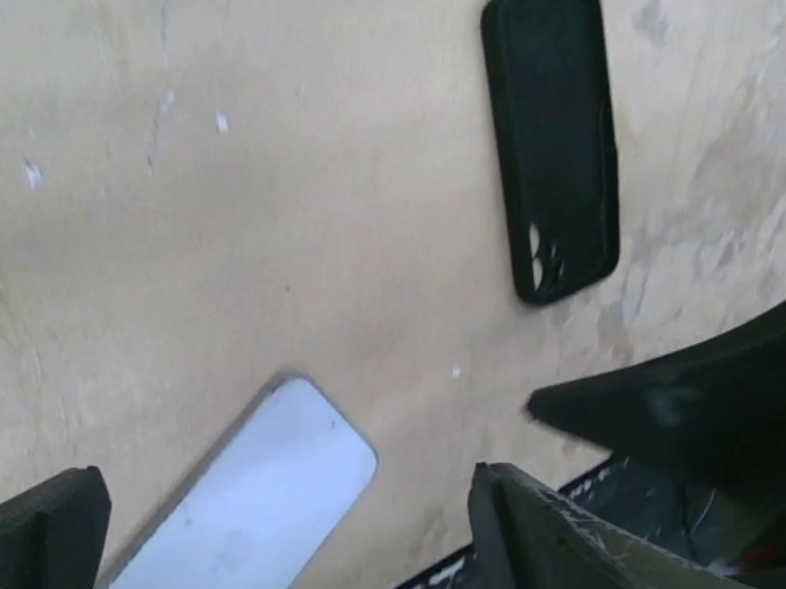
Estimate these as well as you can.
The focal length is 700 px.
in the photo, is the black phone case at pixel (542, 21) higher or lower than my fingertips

higher

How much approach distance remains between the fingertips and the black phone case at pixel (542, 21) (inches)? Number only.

10.3

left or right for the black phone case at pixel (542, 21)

right

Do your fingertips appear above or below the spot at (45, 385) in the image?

below

